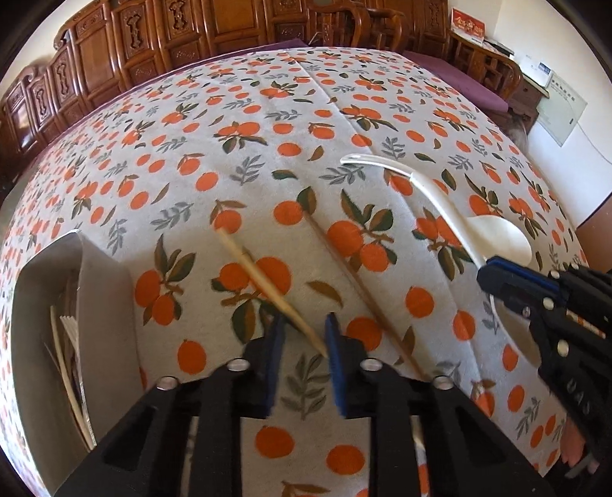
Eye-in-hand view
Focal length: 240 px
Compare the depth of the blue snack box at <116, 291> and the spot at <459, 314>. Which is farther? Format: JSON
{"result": null}
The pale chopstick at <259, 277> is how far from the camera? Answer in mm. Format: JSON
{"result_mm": 141}
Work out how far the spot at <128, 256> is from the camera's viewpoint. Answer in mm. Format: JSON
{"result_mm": 148}
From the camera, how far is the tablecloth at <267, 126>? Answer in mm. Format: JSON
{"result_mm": 217}
